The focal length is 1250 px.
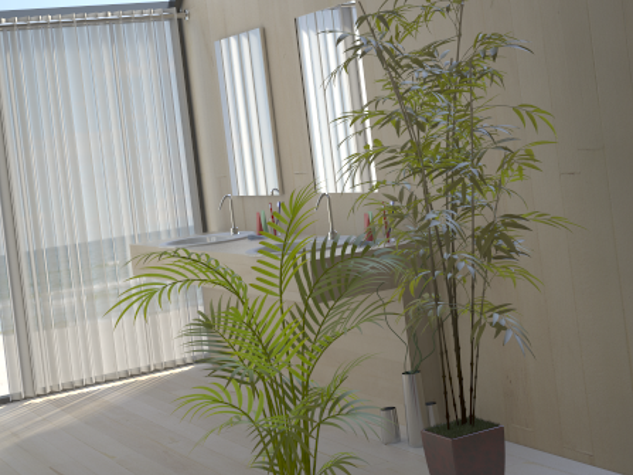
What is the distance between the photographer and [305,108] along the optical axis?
615 cm

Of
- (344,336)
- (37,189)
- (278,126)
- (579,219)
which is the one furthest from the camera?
(37,189)

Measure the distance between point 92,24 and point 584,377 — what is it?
396cm

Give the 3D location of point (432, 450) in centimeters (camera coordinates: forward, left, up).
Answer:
(414, -38, -69)

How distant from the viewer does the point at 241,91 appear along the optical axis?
679 centimetres

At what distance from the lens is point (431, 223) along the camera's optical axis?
3713mm

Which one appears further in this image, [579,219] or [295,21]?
[295,21]

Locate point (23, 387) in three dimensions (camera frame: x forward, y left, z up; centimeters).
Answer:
(714, 159, -81)

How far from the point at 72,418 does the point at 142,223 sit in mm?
1312

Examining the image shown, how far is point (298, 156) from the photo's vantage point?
6.30m

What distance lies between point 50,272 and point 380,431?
2.59 metres

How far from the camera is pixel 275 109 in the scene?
21.2 ft

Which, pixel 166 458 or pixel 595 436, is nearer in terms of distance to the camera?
pixel 595 436

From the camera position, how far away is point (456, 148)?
156 inches

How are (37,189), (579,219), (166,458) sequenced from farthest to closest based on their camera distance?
(37,189)
(166,458)
(579,219)

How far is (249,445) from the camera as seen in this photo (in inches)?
214

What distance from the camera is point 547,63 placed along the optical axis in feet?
14.1

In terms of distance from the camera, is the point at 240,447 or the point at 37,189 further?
the point at 37,189

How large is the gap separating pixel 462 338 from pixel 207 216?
282cm

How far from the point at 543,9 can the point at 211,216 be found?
3595mm

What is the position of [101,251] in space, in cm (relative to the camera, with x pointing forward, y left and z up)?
(724, 120, -7)

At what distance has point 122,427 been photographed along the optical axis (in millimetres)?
6155

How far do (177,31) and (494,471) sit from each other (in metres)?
4.07
